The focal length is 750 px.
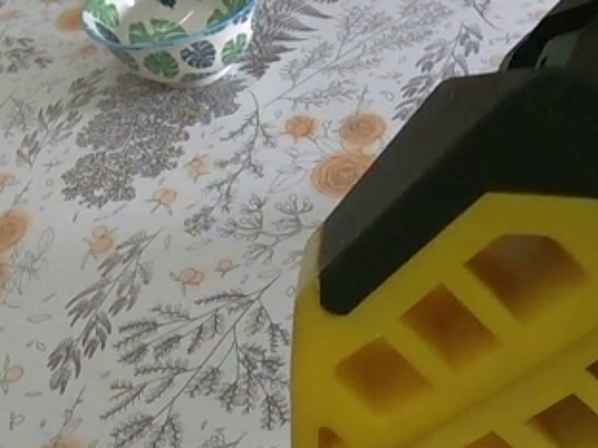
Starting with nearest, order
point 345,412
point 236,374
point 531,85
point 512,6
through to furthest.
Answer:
point 531,85 < point 345,412 < point 236,374 < point 512,6

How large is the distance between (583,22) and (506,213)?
0.03m

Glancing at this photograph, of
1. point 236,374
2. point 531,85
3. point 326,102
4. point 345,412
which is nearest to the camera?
point 531,85

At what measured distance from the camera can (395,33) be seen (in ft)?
1.73

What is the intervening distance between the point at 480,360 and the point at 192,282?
31.2 centimetres

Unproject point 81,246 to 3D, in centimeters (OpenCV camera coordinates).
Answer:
(-12.3, 1.3, 42.2)

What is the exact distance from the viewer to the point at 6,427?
1.114 feet

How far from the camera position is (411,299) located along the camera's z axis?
8.6 centimetres

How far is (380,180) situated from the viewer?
9.3 cm

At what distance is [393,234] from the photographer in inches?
3.28

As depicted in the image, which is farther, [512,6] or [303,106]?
[512,6]

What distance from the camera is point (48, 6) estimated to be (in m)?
0.64

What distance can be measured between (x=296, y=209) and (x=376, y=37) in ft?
0.57

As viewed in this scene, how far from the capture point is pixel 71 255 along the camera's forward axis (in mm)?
418

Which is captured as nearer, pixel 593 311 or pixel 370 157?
pixel 593 311

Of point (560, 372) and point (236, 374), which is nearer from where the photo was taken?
point (560, 372)

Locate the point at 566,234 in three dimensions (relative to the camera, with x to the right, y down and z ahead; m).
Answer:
(0.028, 0.001, 0.078)

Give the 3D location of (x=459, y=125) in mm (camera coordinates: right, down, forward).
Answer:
(17, -10, 80)

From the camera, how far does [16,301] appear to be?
0.40m

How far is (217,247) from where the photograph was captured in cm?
40.4

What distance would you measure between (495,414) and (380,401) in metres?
0.01

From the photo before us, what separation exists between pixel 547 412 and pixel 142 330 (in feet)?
0.98

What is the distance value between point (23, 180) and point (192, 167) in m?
0.11
